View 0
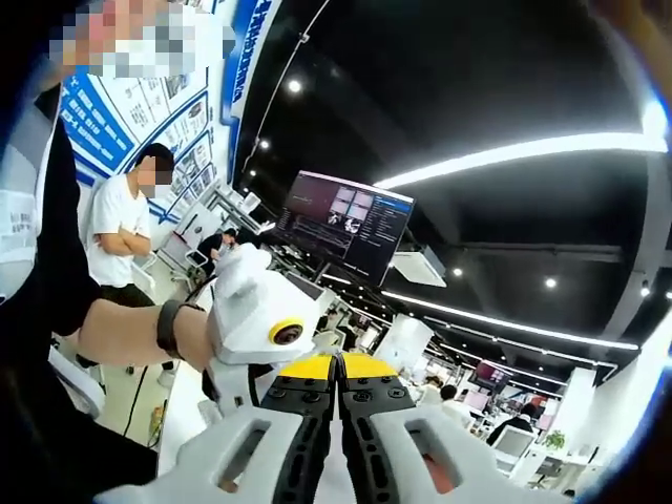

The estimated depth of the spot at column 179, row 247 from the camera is 3.48m.
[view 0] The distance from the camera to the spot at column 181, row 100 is 1.05m.
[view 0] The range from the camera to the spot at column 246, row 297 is 0.13m.
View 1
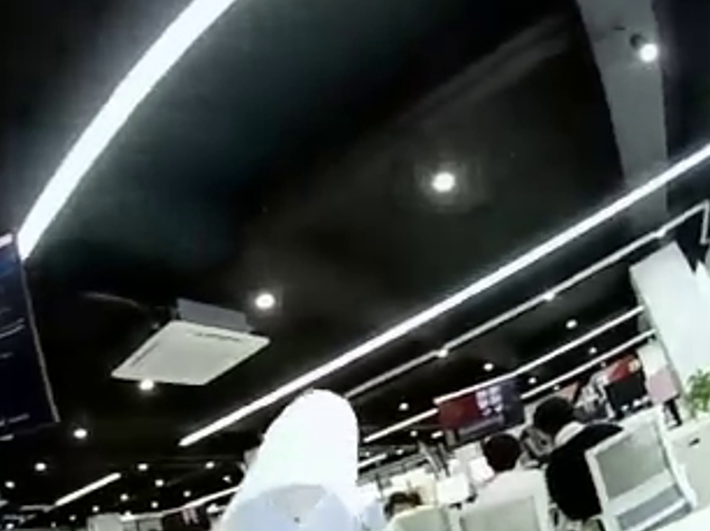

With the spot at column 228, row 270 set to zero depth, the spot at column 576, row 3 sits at -1.15m.
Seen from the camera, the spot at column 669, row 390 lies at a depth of 4.55m.
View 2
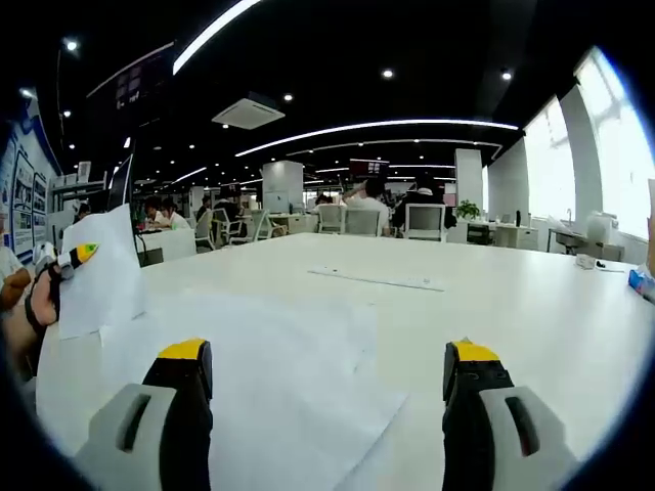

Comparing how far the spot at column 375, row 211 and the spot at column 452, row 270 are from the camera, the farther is the spot at column 375, row 211.
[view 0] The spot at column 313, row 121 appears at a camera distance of 2.67m.
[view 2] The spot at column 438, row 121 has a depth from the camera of 3.04m.
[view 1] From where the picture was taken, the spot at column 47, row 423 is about 0.68m away.
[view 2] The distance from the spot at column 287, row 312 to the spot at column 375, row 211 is 2.05m.
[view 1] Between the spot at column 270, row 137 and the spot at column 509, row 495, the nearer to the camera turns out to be the spot at column 509, row 495.
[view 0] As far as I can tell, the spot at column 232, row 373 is 0.13m from the camera.
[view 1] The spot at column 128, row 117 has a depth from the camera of 1.71m.
